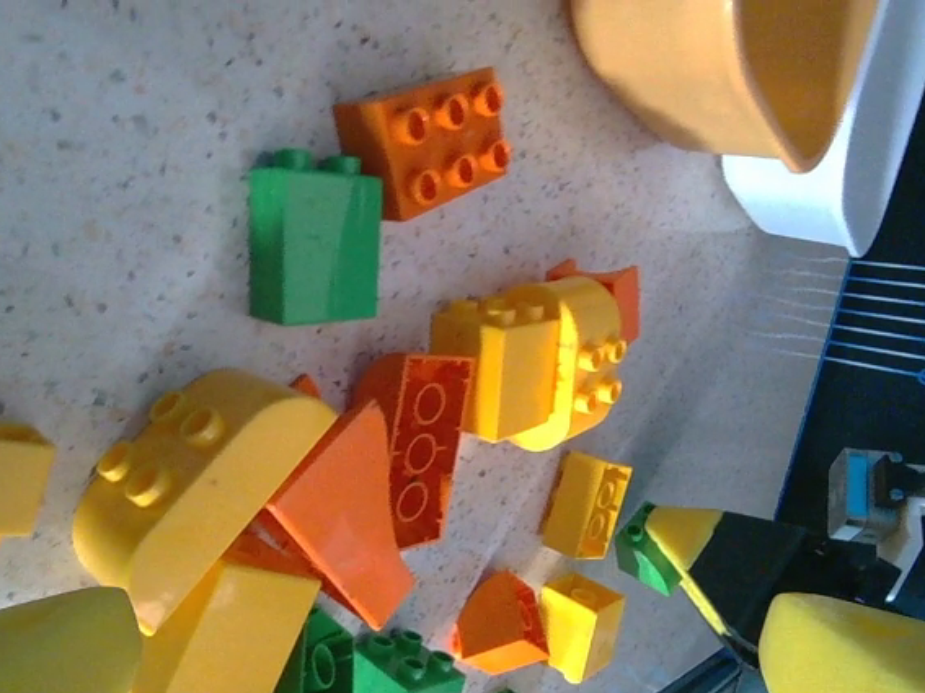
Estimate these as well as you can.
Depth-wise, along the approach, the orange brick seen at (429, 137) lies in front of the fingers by five inches.
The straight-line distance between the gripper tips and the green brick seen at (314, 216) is four inches.
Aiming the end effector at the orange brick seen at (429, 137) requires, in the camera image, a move up.
